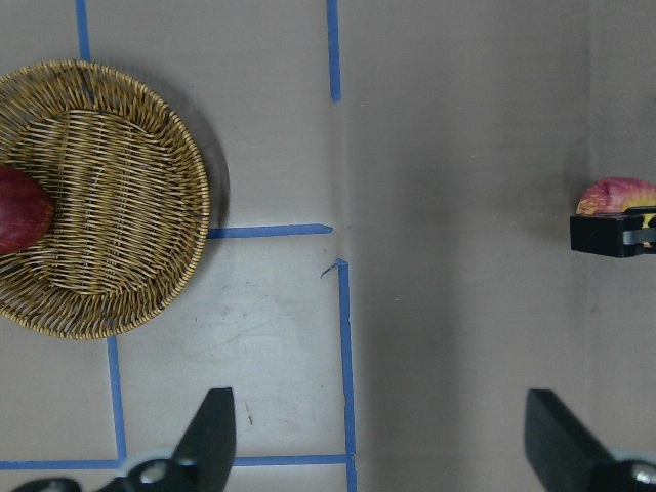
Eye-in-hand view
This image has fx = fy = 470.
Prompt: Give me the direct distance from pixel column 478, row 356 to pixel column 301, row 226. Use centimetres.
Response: Estimated: 21.6 centimeters.

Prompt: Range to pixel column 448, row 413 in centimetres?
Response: It's roughly 47.3 centimeters from the lens.

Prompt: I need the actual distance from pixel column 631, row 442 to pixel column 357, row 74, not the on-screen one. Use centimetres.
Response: approx 45.4 centimeters

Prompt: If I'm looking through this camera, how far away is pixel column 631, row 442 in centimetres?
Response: 47.4 centimeters, roughly.

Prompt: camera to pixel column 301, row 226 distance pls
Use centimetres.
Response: About 45.8 centimeters from the camera.

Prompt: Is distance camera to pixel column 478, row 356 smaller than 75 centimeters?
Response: yes

